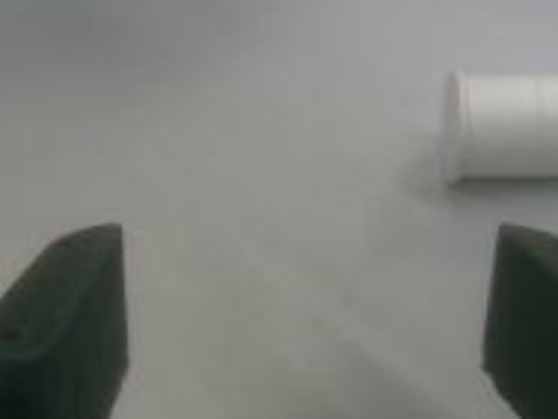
> In this picture, how far from the camera is the spot at column 244, row 289 in cm? Format: JSON
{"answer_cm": 15.1}
> Between the spot at column 325, row 340 and the spot at column 232, row 93, which is nearer the lens? Format: JSON
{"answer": "spot at column 325, row 340"}
> camera to the spot at column 241, row 361 longer than camera to the spot at column 28, row 248? Format: JSON
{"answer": false}
> Estimate the distance from the camera to the spot at column 182, row 292. Report lengths in cm. Format: JSON
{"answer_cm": 15.3}
> Length of the straight line joining the spot at column 28, row 248 and the spot at column 241, row 361 in cm? Format: JSON
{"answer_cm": 6.8}
